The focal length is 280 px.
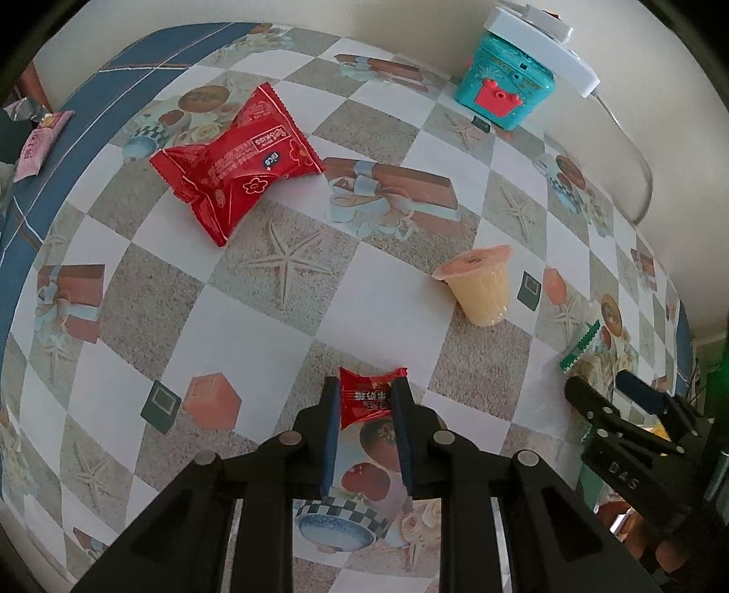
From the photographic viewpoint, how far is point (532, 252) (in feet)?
0.597

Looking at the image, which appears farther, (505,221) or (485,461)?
(505,221)

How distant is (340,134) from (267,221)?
0.087m

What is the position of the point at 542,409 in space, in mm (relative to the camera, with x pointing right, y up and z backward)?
(125, -67, -157)

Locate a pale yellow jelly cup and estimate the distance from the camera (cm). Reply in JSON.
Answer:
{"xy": [482, 287], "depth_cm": 12.8}

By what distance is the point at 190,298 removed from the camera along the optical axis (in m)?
0.127

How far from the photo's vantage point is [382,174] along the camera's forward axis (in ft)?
0.549

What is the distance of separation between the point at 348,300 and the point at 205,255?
0.083 m

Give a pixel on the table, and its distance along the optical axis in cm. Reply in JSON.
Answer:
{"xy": [318, 314], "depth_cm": 14.0}

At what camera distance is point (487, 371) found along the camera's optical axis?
0.154 meters

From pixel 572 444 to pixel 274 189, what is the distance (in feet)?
0.926

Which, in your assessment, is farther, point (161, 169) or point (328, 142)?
point (328, 142)

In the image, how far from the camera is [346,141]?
16.8cm

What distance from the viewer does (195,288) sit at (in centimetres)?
12.9

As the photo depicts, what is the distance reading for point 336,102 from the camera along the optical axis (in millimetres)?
177

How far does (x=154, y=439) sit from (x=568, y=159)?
46.4cm

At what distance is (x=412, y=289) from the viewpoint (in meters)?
0.154

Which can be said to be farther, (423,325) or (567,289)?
(567,289)

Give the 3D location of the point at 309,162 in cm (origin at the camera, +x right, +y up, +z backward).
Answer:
(-3.1, 8.7, -14.3)
